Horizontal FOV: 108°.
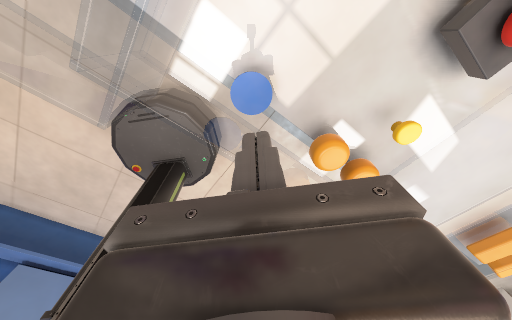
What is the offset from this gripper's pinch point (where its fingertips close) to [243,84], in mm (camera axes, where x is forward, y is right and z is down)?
(122, -20, -99)

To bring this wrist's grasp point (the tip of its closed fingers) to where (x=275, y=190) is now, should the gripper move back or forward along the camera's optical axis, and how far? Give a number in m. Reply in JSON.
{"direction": "back", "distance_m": 0.086}

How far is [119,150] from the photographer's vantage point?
951mm

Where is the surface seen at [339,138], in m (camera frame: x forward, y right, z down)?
(0.320, 0.142, -0.037)

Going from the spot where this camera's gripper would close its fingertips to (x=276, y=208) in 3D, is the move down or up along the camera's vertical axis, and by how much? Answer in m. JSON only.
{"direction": "down", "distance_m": 0.033}

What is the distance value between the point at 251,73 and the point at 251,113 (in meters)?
0.061

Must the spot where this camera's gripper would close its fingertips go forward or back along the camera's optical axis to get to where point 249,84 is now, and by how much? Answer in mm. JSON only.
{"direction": "forward", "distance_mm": 122}

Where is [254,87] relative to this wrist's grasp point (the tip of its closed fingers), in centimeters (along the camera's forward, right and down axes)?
(12.5, -0.3, -9.6)

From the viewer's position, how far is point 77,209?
1.550m

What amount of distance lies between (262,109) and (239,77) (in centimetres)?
6.0

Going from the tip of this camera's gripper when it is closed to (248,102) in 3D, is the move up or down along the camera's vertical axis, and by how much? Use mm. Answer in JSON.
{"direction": "up", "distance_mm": 77}

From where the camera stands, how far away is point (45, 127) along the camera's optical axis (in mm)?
1150

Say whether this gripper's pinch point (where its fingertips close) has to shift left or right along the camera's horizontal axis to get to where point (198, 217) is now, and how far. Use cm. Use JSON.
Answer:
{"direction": "left", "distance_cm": 2.3}

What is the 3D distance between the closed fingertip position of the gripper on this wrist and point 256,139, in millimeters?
13

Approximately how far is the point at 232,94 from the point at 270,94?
0.195 ft

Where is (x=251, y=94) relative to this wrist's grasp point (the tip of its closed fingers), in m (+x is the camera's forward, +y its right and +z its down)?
(0.131, -0.008, -0.087)

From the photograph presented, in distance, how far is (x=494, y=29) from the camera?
238mm

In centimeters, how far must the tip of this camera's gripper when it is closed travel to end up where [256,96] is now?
15.7

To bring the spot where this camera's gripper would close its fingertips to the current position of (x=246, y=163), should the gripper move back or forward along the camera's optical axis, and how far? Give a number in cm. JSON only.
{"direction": "back", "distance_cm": 4.4}

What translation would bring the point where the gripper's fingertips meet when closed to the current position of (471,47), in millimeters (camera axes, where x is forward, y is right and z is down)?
(85, 284, -133)
